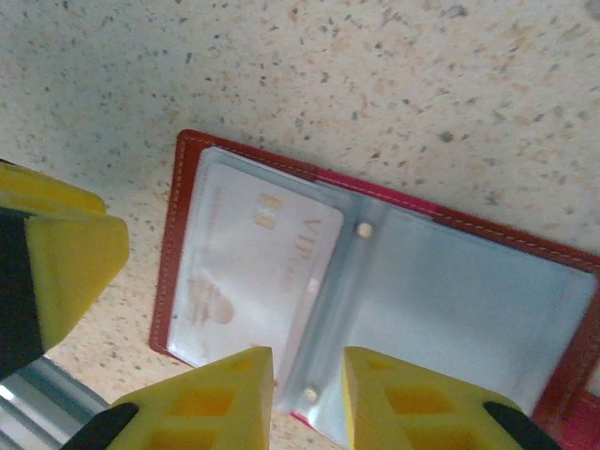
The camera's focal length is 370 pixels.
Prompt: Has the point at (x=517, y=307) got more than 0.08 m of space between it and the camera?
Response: Yes.

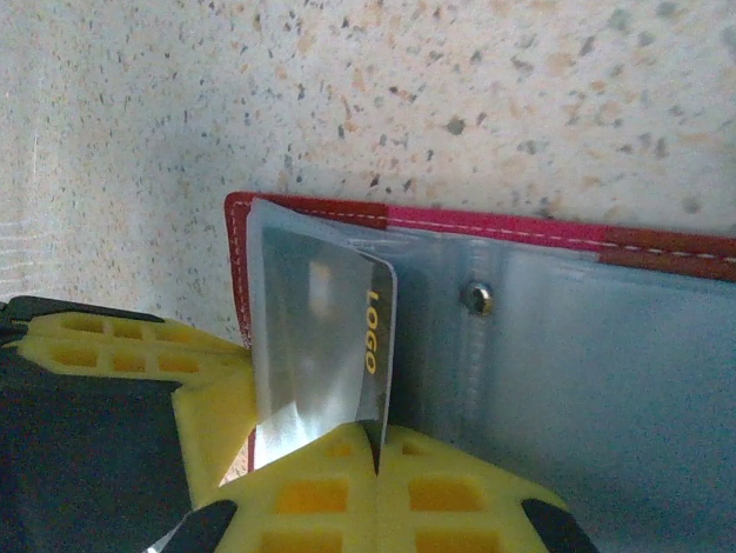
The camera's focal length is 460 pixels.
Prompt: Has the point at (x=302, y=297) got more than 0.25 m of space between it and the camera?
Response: No.

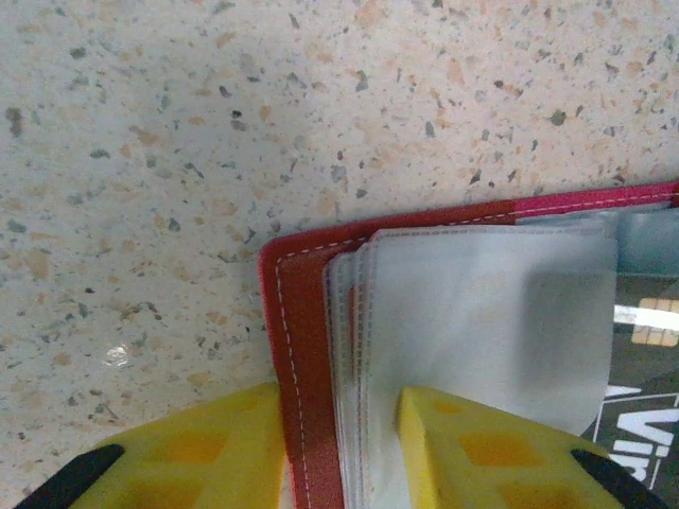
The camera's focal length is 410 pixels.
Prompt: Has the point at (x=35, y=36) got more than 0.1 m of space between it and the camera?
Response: No.

